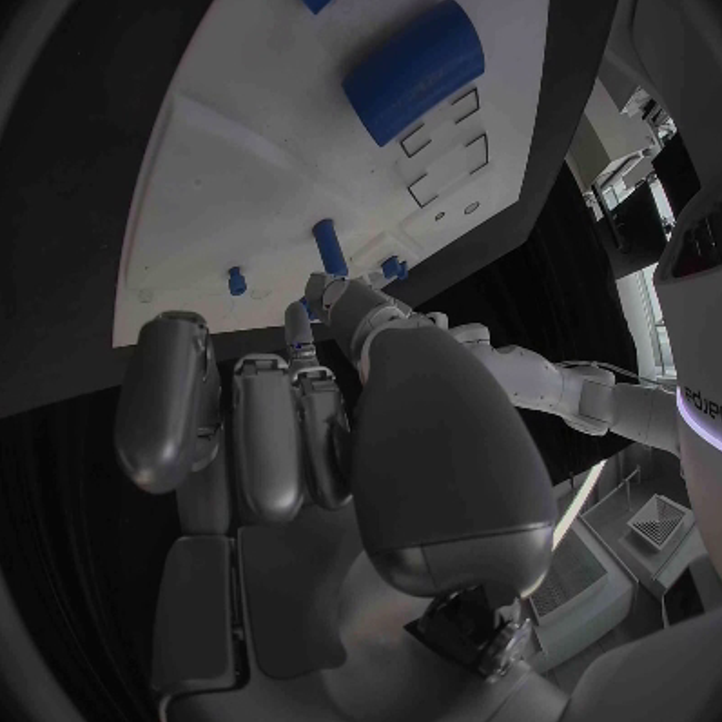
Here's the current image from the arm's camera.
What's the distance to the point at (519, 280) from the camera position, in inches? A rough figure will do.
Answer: 49 in
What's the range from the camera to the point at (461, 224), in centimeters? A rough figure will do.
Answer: 30 cm
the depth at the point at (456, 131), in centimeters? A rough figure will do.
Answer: 13 cm
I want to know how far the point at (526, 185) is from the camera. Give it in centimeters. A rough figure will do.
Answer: 27 cm
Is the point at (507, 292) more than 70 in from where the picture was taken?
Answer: Nope
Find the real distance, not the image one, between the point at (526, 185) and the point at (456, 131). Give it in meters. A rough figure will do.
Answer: 0.24 m
